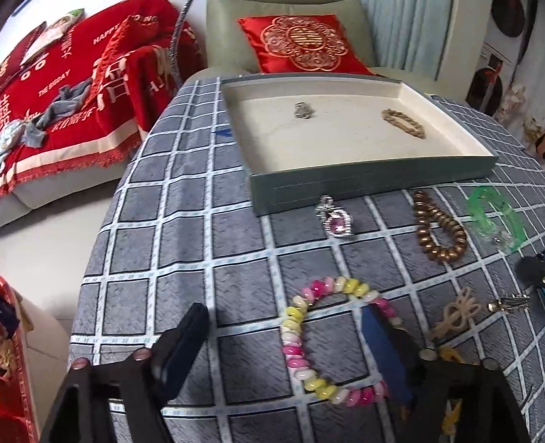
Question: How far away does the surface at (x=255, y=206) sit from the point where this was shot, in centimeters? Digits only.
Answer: 15.2

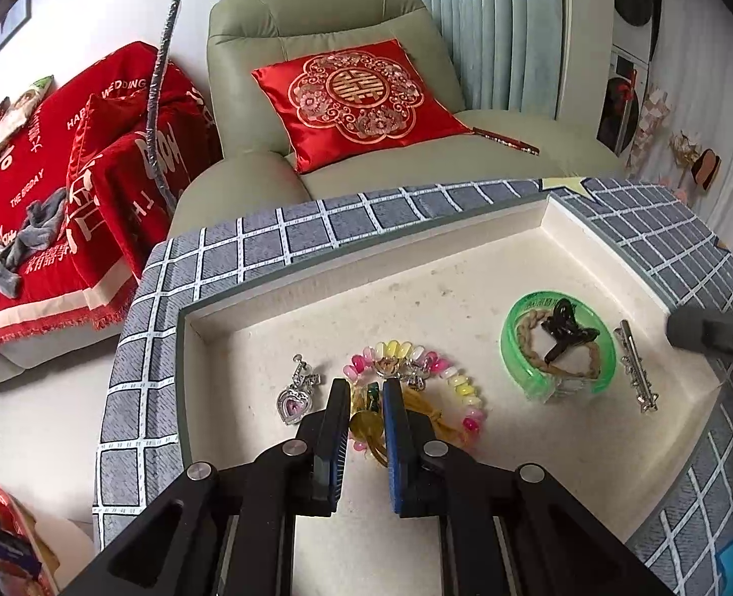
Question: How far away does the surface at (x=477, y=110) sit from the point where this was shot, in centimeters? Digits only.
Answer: 78.8

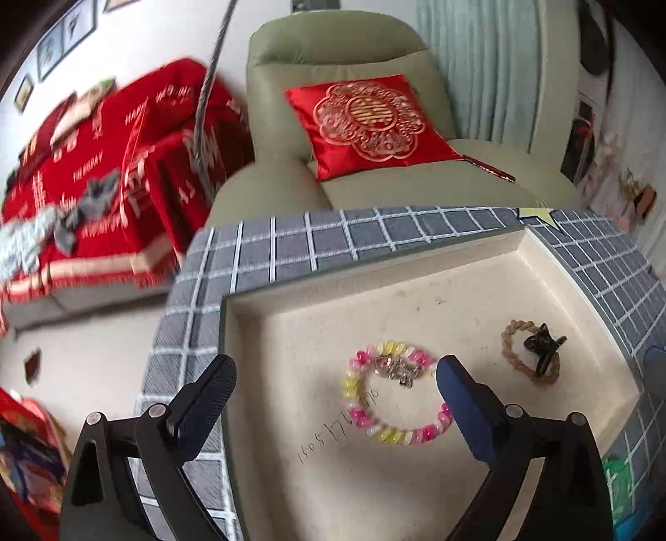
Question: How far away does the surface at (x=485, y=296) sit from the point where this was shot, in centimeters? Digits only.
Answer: 19.3

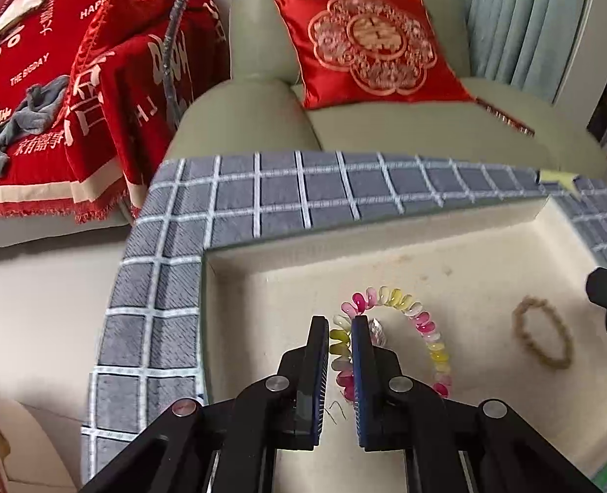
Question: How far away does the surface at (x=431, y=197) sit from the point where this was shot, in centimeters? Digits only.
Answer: 25.5

